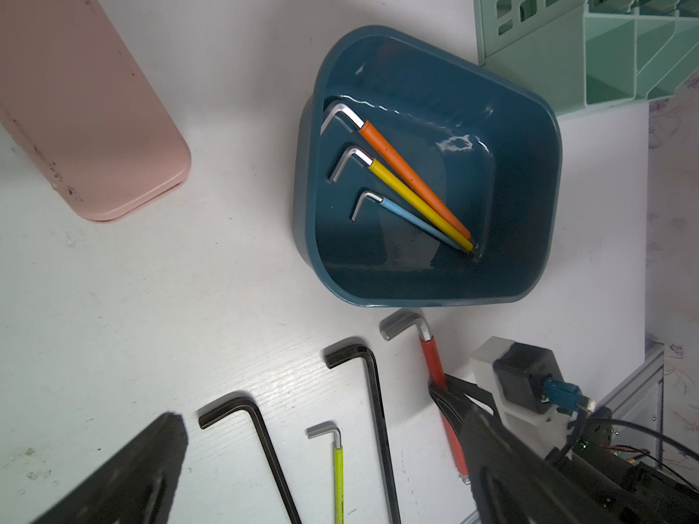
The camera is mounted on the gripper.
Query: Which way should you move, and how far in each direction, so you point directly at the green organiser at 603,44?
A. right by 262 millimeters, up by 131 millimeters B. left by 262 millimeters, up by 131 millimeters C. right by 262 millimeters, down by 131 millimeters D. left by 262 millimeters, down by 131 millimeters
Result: A
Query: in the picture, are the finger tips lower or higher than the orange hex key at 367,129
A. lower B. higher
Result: A
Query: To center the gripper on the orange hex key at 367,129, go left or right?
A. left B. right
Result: B
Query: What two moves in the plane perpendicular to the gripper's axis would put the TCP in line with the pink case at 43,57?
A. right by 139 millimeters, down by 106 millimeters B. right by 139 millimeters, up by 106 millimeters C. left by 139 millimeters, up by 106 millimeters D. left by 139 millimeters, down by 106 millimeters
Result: C
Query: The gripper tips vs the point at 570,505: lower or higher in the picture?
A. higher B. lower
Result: A
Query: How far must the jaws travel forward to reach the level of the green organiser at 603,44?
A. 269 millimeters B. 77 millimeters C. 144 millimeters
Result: A
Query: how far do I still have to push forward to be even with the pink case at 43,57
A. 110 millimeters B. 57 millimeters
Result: A
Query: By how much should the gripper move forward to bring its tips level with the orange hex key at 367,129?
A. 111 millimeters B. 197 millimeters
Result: B
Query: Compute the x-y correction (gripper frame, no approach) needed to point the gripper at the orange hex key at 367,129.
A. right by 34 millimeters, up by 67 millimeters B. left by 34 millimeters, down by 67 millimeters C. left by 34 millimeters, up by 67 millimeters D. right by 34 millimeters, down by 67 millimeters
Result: A
